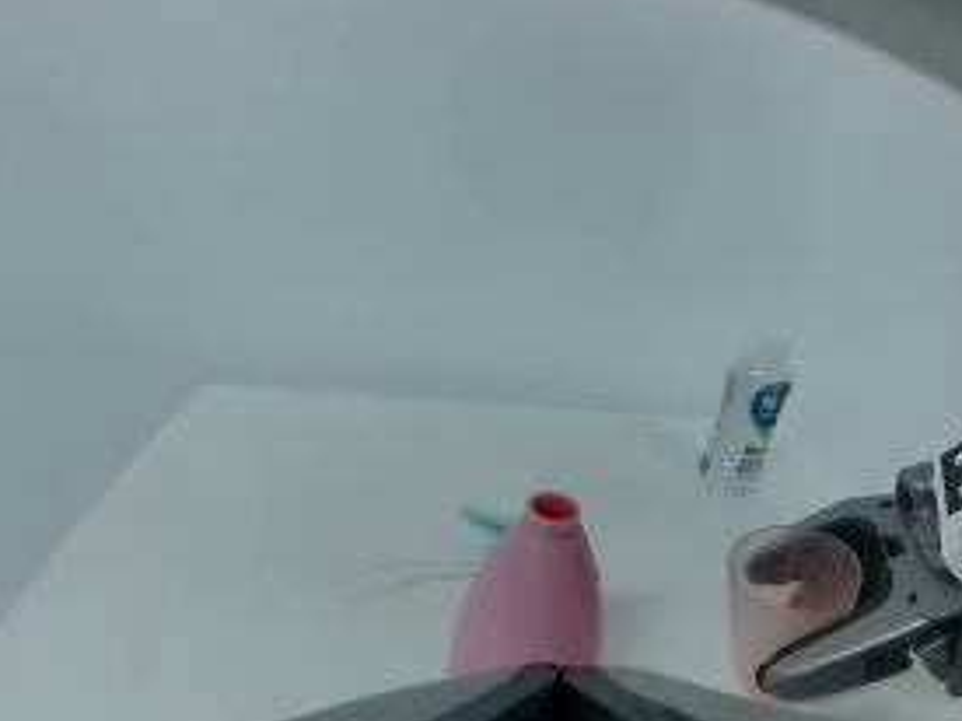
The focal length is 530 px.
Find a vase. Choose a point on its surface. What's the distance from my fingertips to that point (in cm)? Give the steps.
Where the fingertips would meet: pixel (596, 655), depth: about 11.0 cm
Vase: pixel (533, 589), depth: about 23.4 cm
Forward = object depth - fingertip depth = 23.4 - 11.0 = 12.4 cm
Right of the fingertips: about -2.0 cm
Down from the fingertips: about 2.8 cm
Distance = sqrt(forward^2 + right^2 + down^2) = sqrt(12.4^2 + (-2.0)^2 + 2.8^2) = 12.9 cm
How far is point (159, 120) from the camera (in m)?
0.49
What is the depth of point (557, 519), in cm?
23.8
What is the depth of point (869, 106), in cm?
61.5
